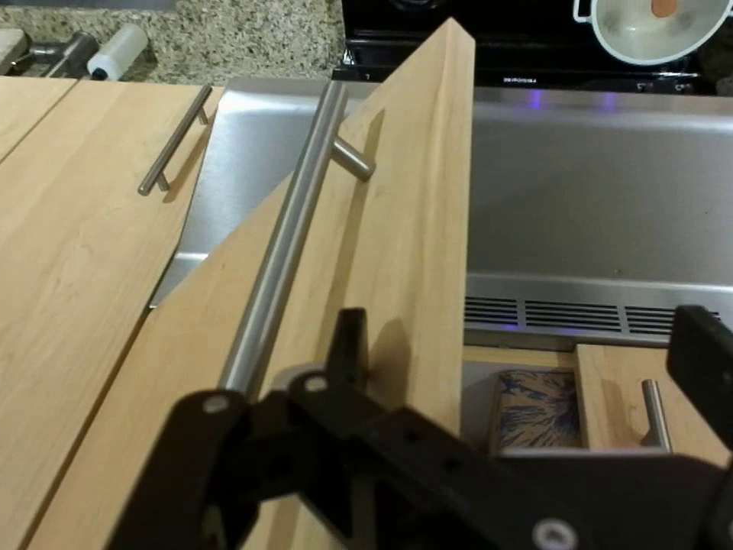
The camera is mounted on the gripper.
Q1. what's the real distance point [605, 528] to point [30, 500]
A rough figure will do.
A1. Straight line: 44 cm.

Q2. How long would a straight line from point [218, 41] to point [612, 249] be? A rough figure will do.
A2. That's roughly 115 cm.

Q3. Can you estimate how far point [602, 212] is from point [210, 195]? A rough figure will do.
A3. 35 cm or so.

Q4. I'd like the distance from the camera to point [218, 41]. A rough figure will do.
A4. It's 134 cm away.

